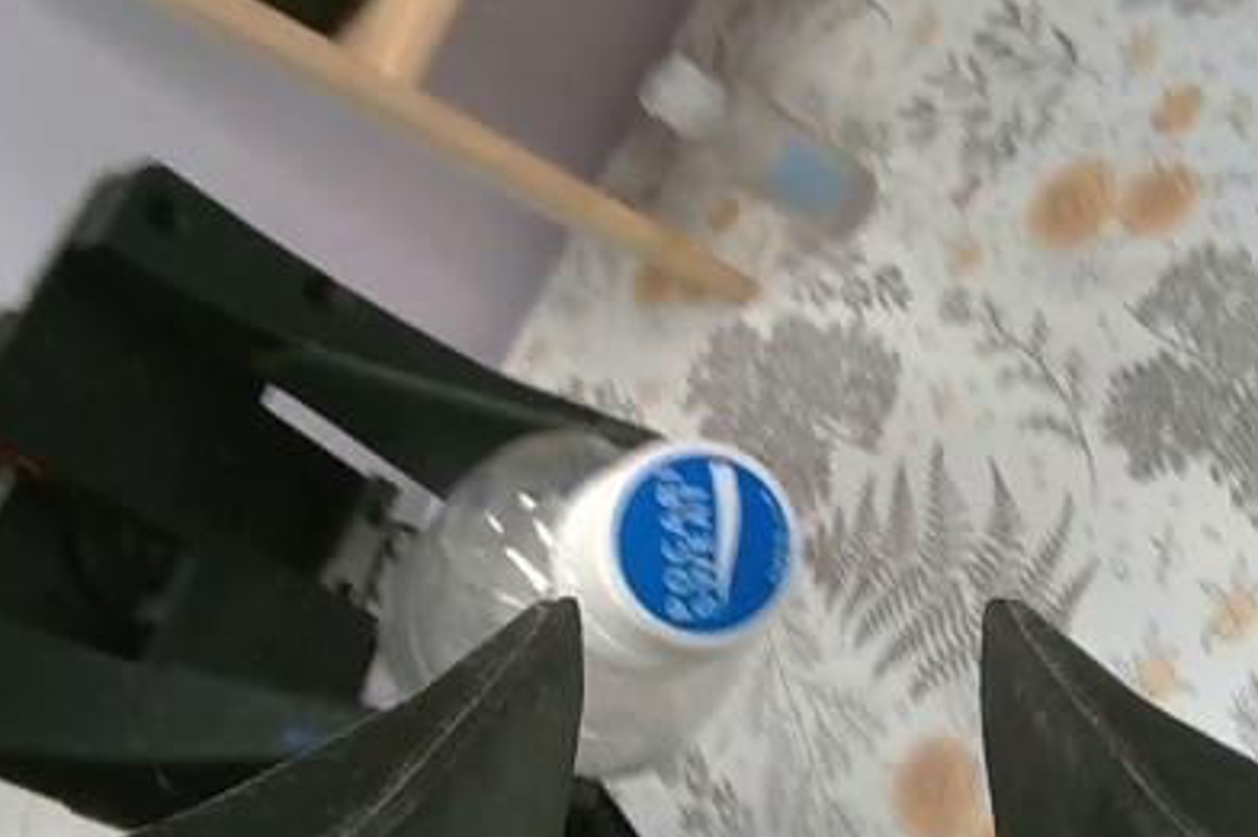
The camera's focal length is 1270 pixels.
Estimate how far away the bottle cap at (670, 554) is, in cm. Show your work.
Real size ≈ 3.5 cm
Edge pixels: (556, 554), (797, 554)
Size in the image = 797 - 556 = 241 px
Depth = focal length · real size / size in the image = 1270 · 3.5 / 241 = 18.4 cm
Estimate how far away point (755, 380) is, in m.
0.624
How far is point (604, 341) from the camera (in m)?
0.736
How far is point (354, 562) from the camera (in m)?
0.281
